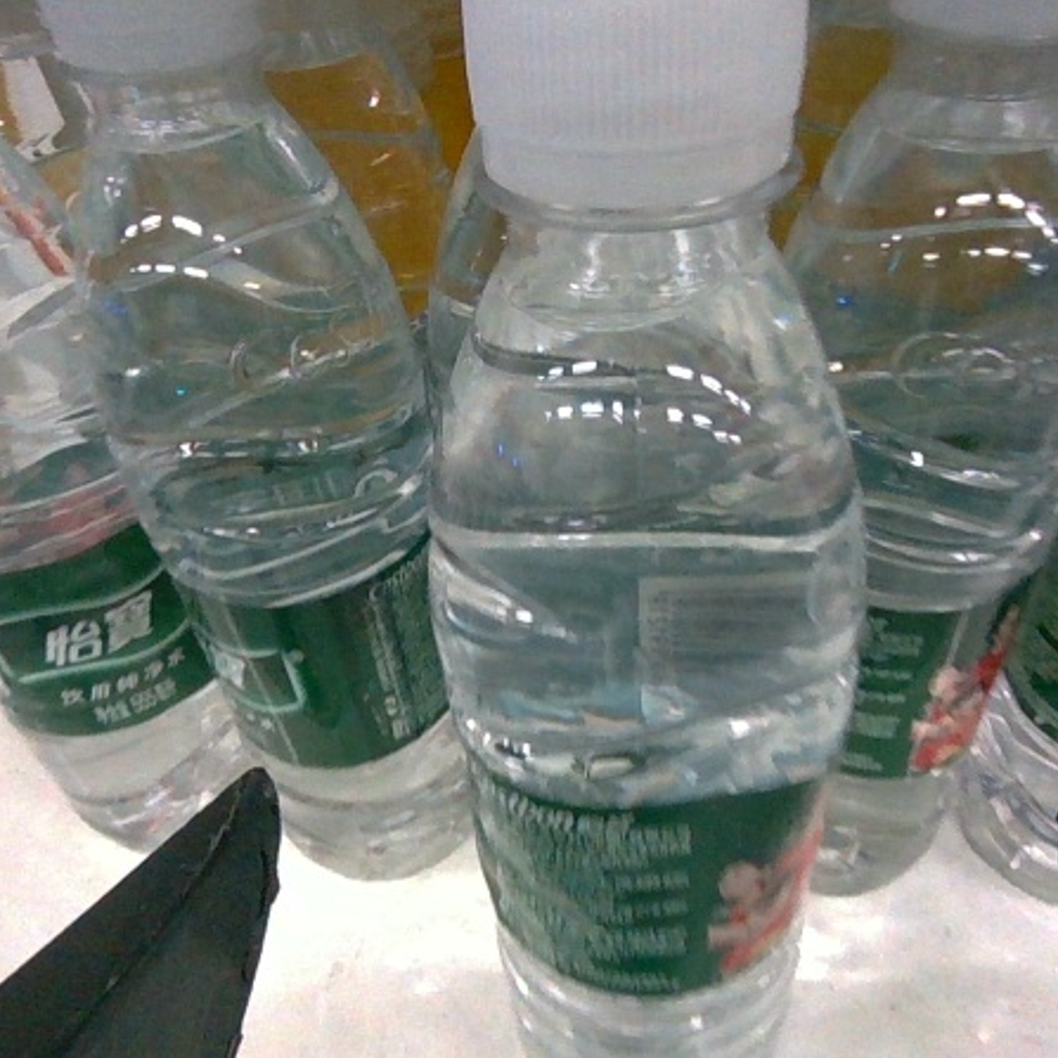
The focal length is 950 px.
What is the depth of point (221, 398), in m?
0.168
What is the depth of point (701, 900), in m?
0.133
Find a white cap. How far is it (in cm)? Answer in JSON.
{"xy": [616, 95], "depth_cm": 7.6}
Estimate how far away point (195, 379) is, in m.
0.166
